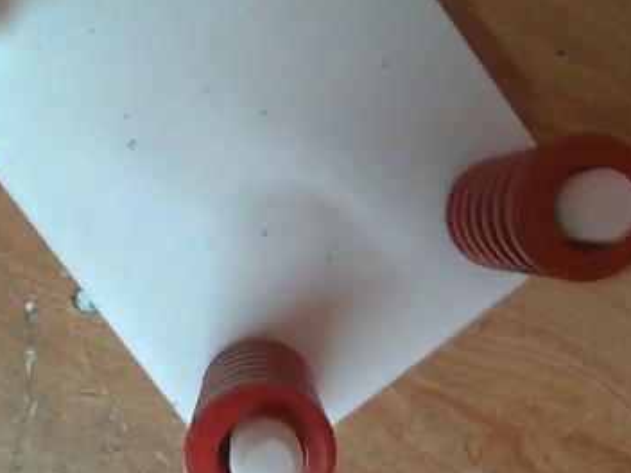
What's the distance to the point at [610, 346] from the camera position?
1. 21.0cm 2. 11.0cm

1

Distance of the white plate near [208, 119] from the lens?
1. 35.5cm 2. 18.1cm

2

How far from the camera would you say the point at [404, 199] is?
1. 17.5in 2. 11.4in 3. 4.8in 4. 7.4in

4

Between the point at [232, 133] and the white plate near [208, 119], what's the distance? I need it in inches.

0.3in

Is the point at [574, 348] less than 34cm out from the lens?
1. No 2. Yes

2

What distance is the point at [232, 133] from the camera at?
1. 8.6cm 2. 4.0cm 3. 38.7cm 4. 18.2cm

4

